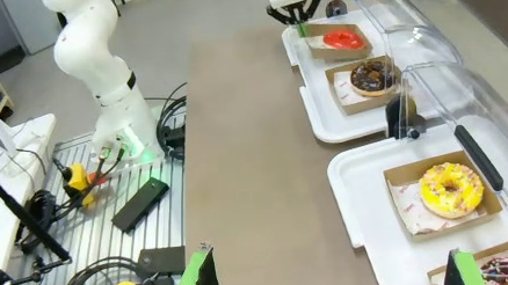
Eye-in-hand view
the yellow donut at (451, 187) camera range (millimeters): 602
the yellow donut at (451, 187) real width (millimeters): 92
